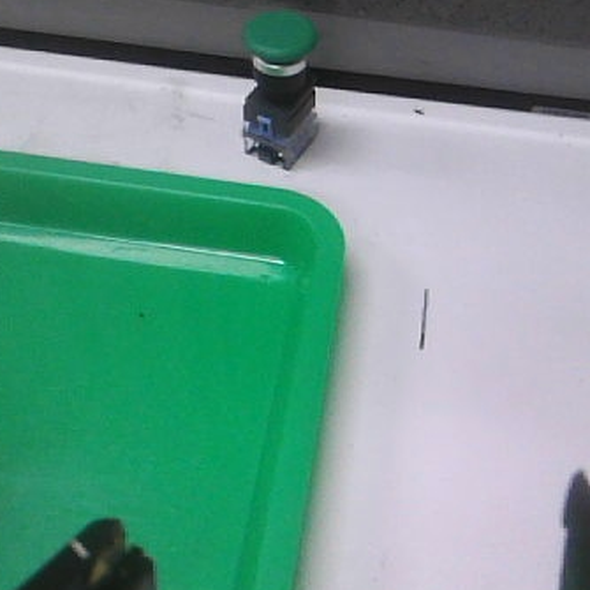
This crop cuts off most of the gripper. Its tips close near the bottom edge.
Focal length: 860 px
The left-right offset of the green cap with respect to the end effector is 3.4 cm left.
For the fingertips to be even with the green cap, the arm must advance 36.6 cm.
In my own camera frame, to point at the green cap I have to go up.
